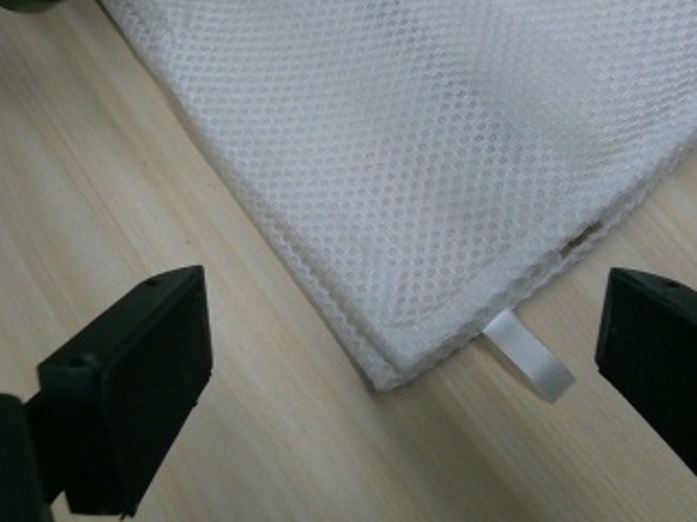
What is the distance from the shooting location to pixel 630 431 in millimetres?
136

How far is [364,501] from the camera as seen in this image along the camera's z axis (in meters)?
0.143

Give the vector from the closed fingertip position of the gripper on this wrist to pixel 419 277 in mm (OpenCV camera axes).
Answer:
(10, -1, 38)

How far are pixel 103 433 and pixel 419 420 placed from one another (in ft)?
0.334

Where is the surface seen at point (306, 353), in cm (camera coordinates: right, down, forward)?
(-1.4, 3.0, 15.4)

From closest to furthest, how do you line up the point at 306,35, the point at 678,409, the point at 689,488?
1. the point at 678,409
2. the point at 689,488
3. the point at 306,35

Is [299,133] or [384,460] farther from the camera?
[299,133]

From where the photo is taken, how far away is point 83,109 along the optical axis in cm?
18.3

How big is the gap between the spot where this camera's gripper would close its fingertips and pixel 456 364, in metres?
0.049

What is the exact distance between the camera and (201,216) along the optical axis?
6.62 inches

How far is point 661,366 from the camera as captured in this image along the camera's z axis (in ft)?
0.254

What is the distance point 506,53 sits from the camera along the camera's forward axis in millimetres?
160

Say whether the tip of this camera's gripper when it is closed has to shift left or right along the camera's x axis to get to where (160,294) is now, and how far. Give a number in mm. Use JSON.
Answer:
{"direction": "left", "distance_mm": 45}

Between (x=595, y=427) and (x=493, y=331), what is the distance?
4.0 centimetres

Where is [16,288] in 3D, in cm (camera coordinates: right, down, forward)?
(-12.0, 1.0, 17.4)

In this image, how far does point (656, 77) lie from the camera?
0.149 meters

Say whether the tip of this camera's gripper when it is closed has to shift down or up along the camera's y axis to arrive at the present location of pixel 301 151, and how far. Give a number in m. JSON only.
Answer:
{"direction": "up", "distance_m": 0.045}

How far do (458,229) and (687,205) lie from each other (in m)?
0.072

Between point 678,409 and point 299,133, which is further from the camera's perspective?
point 299,133

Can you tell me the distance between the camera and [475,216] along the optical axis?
0.493 ft

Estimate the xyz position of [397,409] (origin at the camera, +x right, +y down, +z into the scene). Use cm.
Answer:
(1.5, 4.6, 14.7)

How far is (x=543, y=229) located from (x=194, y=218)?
11.8 centimetres

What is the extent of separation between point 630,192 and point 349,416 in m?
0.114

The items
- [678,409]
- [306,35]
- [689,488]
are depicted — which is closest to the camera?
[678,409]

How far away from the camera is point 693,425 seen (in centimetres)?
7.1

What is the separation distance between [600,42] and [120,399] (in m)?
0.173
